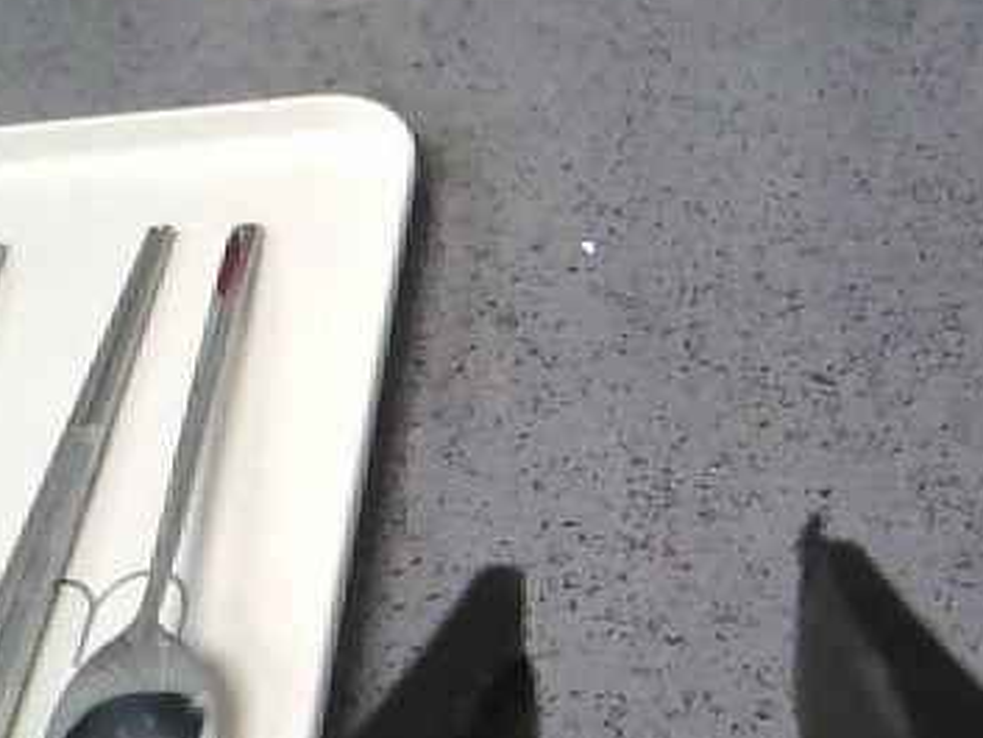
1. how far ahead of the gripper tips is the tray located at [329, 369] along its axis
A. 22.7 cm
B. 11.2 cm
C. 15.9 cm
A
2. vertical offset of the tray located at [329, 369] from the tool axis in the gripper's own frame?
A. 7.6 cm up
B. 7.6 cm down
B
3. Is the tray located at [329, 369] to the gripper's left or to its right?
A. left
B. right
A
